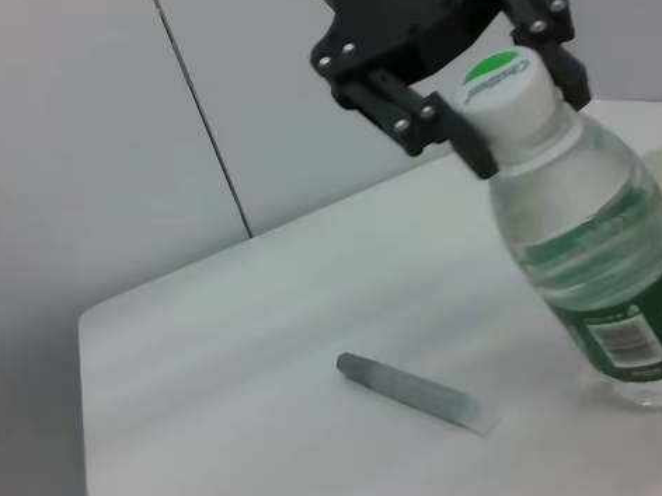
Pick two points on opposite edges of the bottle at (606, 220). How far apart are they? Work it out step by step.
Real size ≈ 6.4 cm
Edges: (519, 266), (659, 193)
Size in the image = √((659 − 519)² + (266 − 193)²) = 158 px
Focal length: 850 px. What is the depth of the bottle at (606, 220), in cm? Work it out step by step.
Depth = focal length × real size / size in the image = 850 × 6.4 / 158 = 34.4 cm
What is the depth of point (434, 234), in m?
0.69
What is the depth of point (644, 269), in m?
0.35
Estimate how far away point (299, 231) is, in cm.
84.4
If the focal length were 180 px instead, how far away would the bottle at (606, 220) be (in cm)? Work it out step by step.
Depth = focal length × real size / size in the image = 180 × 6.4 / 158 = 7.3 cm
